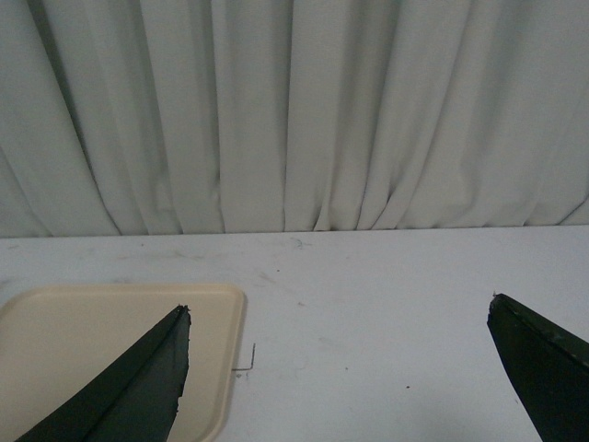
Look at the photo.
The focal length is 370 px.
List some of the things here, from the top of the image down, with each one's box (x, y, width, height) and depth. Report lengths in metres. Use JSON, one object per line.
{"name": "light gray curtain", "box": [0, 0, 589, 237], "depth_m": 0.473}
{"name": "beige plastic tray", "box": [0, 285, 245, 157], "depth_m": 0.420}

